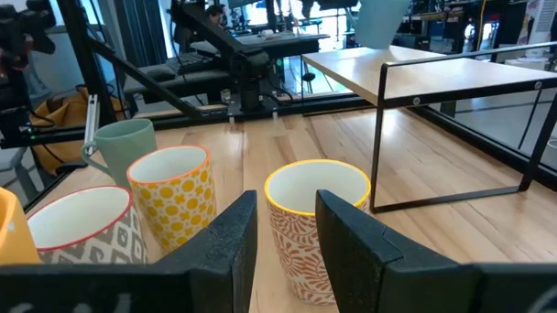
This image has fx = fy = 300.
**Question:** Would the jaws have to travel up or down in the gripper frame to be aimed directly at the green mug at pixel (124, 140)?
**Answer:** In the end effector's frame, pointing straight at the green mug at pixel (124, 140) requires the gripper to move down.

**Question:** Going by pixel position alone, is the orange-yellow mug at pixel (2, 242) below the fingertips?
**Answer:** Yes.

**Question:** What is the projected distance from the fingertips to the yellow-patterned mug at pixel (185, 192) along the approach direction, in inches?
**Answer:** To be level with the yellow-patterned mug at pixel (185, 192), the gripper must still advance 6.1 in.

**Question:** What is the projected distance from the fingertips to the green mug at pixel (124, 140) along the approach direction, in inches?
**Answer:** To be level with the green mug at pixel (124, 140), the gripper must still advance 11.6 in.

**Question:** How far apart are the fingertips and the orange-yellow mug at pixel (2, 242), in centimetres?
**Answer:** The orange-yellow mug at pixel (2, 242) is located 8.9 cm from the end effector's fingertips.

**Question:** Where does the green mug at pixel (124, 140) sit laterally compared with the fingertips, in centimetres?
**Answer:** The TCP must translate sideways to align with the green mug at pixel (124, 140), by 20.5 cm to the left.

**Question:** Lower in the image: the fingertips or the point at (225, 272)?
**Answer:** The point at (225, 272) is lower in the image.

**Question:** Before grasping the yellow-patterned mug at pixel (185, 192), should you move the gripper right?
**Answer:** No

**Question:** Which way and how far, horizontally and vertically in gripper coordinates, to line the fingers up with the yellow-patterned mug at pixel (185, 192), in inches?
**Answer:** In the gripper's own frame, pointing the fingers straight at the yellow-patterned mug at pixel (185, 192) calls for a shift of 3.3 in to the left and 3.3 in down.

